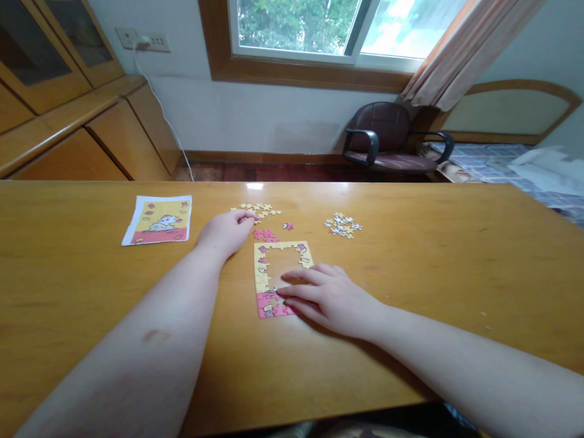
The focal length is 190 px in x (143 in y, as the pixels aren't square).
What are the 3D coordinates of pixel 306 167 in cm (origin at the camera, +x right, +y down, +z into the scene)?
(13.5, -65.5, 183.4)

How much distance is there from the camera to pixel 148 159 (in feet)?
3.484

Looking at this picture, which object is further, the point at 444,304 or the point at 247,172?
the point at 247,172

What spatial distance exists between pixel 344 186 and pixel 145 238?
0.486 metres

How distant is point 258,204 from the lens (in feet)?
1.379

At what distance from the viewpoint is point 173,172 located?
1.407m

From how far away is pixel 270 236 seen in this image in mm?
364

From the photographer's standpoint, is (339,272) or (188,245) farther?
(188,245)

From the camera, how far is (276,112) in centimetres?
141.1

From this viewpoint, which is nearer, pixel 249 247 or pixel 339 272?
pixel 339 272

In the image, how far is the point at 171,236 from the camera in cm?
32.9

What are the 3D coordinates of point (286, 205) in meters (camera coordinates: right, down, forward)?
(-0.015, -0.040, 0.435)

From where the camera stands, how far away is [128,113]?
2.792ft

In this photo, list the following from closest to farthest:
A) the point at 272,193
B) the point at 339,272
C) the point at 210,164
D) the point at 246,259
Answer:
the point at 339,272
the point at 246,259
the point at 272,193
the point at 210,164

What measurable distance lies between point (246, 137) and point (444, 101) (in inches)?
55.59

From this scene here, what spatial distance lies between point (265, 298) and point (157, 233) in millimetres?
247

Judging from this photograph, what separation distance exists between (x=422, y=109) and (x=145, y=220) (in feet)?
6.508

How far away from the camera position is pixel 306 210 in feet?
1.424

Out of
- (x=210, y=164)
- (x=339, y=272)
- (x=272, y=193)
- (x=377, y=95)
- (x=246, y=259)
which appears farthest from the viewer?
(x=210, y=164)

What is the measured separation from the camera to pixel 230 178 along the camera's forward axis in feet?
5.273

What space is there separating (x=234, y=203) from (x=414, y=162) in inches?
56.08

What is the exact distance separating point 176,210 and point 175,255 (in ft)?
0.439

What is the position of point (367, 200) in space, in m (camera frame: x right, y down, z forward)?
(0.187, -0.064, 0.498)
